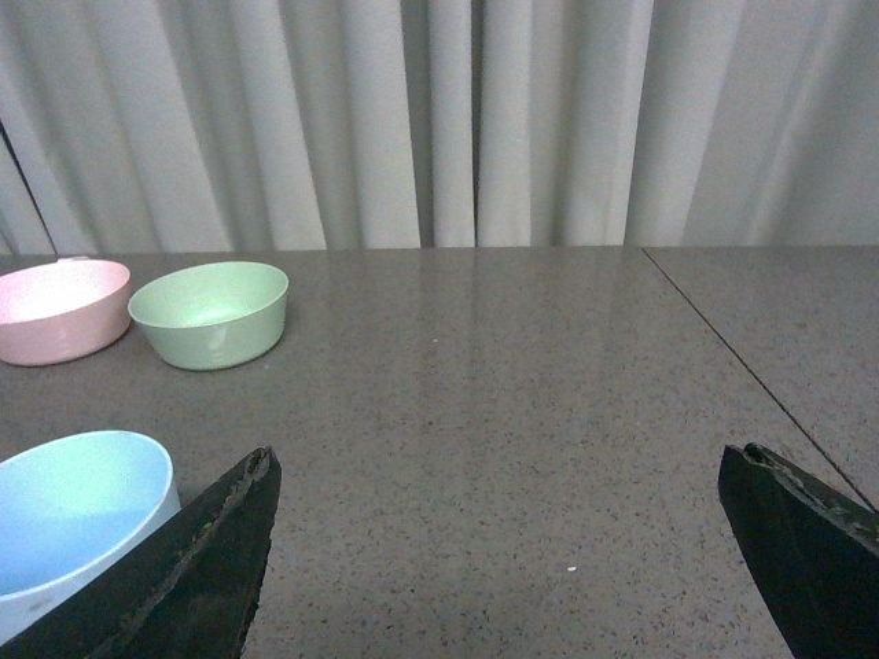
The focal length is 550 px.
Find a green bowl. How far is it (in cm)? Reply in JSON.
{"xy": [187, 316], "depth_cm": 46.2}
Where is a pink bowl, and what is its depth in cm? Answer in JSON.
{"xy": [89, 309], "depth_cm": 40.7}
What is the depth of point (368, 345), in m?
0.44
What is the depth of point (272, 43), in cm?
52.6
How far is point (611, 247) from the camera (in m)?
0.63
